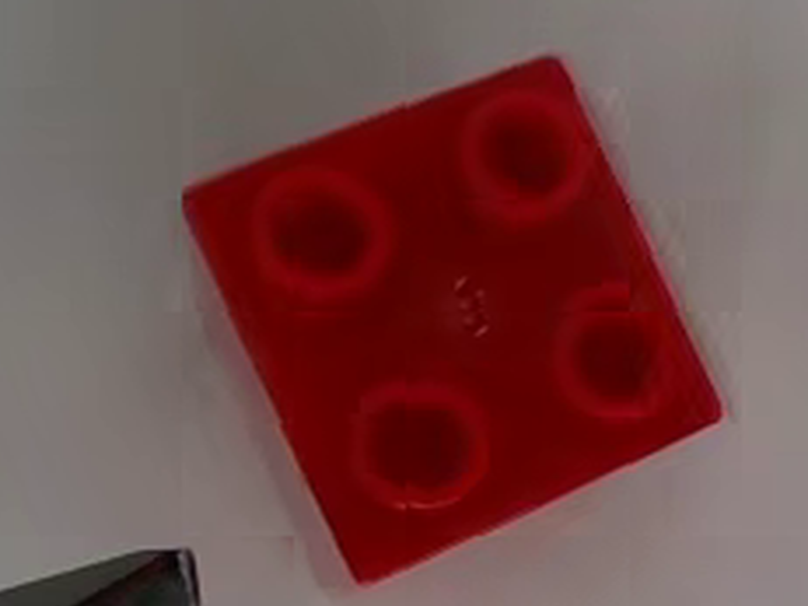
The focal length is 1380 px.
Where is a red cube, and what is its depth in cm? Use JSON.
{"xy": [449, 317], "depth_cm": 11.3}
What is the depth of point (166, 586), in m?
0.10
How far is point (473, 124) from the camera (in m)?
0.12
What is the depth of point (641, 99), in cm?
14.9
